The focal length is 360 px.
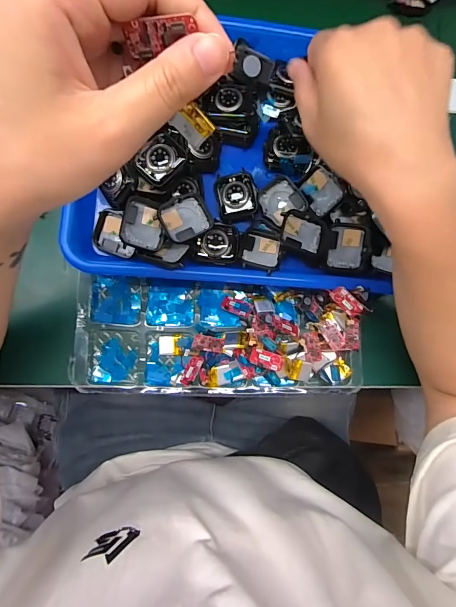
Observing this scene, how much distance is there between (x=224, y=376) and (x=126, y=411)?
0.244 metres

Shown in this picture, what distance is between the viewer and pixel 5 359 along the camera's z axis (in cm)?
32.9

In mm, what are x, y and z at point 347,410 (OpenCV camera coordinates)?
(183, 163, 553)

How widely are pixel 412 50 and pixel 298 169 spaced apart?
0.147 m

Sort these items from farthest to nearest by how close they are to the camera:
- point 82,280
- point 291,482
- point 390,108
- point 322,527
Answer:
point 291,482, point 82,280, point 322,527, point 390,108

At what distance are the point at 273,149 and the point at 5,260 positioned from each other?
24.9cm

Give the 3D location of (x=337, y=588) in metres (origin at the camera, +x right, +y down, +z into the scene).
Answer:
(0.070, 0.181, 0.230)

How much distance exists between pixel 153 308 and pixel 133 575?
7.74 inches

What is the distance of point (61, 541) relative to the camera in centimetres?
26.5

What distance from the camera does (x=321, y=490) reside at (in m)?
0.351

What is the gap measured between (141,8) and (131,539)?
0.930 feet

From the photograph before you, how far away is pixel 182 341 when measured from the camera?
33.3 centimetres

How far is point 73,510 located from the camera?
30.6 centimetres

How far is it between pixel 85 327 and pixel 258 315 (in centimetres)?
15.5

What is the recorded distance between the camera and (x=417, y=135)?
194mm

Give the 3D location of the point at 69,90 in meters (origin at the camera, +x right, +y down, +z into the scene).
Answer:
(-0.053, -0.071, 0.121)

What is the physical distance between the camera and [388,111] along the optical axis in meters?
0.193

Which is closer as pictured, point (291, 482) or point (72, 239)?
point (72, 239)

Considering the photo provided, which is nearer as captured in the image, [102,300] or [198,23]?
[198,23]

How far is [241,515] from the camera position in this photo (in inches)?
11.17

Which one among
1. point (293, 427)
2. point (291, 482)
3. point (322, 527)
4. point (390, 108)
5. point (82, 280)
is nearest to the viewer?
point (390, 108)

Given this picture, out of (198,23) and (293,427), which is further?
(293,427)

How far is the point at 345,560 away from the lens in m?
0.254
